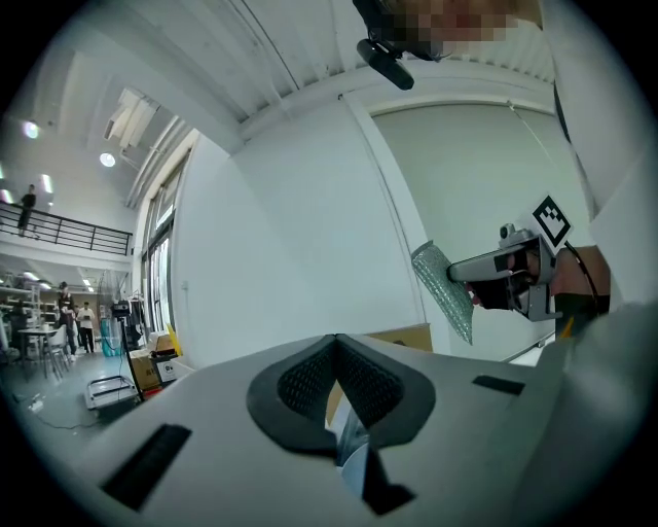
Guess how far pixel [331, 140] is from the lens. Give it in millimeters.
Close to 927 millimeters.

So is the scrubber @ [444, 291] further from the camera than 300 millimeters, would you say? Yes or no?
no

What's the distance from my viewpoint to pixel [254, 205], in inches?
41.1 inches or so.

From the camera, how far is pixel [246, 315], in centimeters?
About 94.4 centimeters from the camera.

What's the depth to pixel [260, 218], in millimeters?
Pixel [260, 218] sits about 1007 millimeters away.

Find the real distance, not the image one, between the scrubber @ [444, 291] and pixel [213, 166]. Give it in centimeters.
Estimated: 219.5 centimeters.

